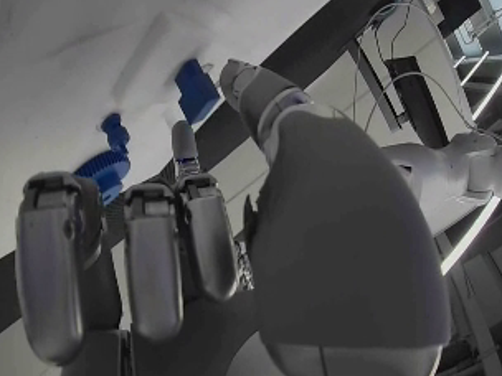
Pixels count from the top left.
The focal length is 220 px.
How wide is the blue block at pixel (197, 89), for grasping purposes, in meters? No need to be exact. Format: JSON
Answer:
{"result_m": 0.02}
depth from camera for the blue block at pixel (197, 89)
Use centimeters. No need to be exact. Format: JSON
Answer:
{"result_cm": 12}
